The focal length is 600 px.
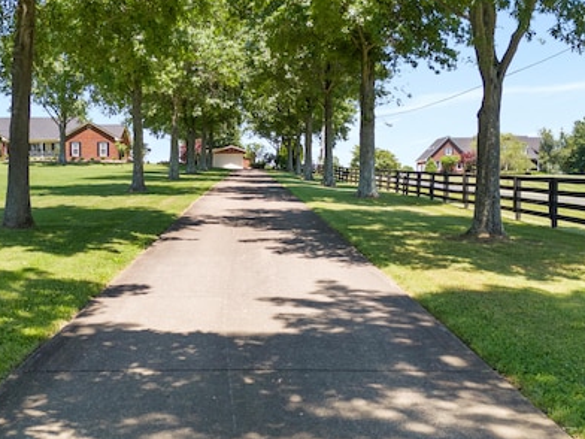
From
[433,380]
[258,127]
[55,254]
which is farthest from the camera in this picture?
[258,127]

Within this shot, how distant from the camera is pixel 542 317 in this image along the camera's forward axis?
6.87 m

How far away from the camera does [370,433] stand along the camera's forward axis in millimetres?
3927

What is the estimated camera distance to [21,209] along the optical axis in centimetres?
1321

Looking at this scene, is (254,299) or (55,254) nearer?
(254,299)

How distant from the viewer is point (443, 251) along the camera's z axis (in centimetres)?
1179

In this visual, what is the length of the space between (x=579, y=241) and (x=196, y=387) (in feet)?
38.2

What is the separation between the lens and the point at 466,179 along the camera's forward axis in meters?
22.5

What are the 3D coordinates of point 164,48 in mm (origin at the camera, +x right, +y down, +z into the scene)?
(-3214, -4304, 14746)

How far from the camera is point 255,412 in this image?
13.7 ft

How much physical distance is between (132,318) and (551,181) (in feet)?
42.4

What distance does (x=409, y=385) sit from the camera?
190 inches

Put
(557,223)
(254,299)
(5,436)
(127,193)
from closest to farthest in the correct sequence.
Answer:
(5,436) → (254,299) → (557,223) → (127,193)

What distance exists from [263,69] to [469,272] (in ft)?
82.0

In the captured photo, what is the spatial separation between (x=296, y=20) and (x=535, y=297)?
1716 cm

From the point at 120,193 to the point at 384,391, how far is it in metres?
22.5

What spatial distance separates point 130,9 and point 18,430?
1143 cm

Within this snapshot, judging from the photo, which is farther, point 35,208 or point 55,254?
point 35,208

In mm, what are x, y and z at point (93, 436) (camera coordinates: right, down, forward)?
(-1245, 1352, 3721)

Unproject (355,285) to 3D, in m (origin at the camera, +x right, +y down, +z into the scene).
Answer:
(0.87, 0.92, 8.53)

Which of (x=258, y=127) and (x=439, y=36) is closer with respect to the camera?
(x=439, y=36)

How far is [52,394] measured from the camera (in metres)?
4.38

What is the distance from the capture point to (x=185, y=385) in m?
4.62
